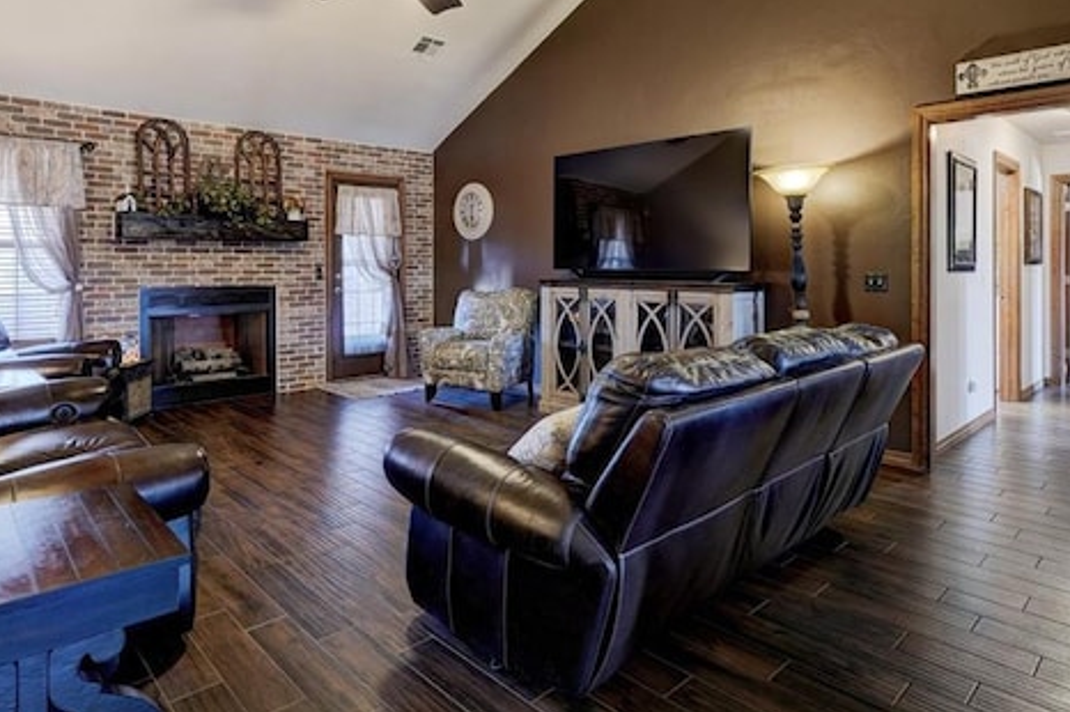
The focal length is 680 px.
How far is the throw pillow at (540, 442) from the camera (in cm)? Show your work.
Edges: (579, 403), (558, 472)
Actual size ≈ 21.7 cm
Size in the image = sqrt((579 - 558)^2 + (472 - 403)^2) = 72 px
Distance = focal length * actual size / size in the image = 680 * 21.7 / 72 = 204.9 cm
